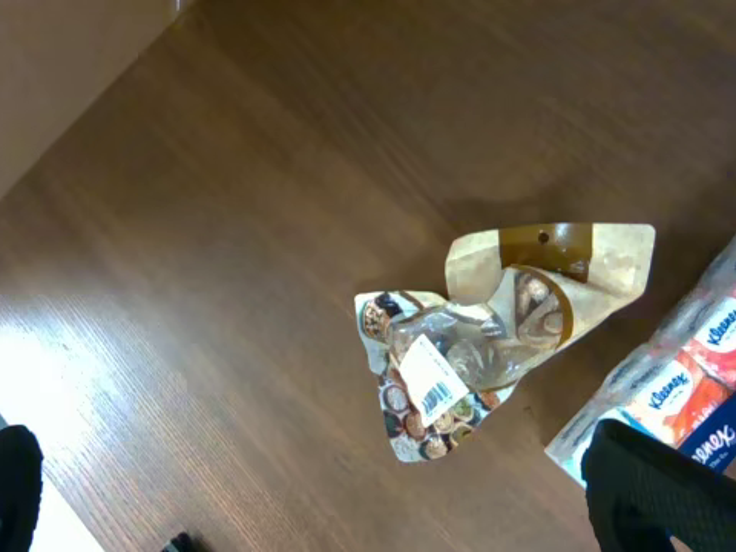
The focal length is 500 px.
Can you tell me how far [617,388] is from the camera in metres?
0.351

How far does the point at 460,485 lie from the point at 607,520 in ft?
1.023

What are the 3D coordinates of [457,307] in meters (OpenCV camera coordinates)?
(0.062, 0.022, 0.354)

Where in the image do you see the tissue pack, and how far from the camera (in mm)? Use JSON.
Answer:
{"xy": [732, 331], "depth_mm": 328}

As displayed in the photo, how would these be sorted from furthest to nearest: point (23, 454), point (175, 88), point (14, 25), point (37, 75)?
point (175, 88)
point (37, 75)
point (14, 25)
point (23, 454)

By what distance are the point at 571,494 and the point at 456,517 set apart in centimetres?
8.5

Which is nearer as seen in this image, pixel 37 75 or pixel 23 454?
pixel 23 454

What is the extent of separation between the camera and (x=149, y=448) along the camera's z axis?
15.94 inches

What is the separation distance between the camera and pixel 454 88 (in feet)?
1.450

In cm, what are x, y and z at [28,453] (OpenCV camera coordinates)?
(-6.2, 3.2, 8.6)

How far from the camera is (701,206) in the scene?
405 millimetres

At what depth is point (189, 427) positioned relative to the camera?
0.406 m

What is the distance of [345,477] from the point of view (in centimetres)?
38.8

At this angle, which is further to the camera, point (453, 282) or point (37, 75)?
point (37, 75)

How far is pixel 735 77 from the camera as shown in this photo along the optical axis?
1.385ft

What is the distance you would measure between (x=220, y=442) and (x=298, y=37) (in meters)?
0.372

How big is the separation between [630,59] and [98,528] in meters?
0.595

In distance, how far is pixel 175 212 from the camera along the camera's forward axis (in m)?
0.443
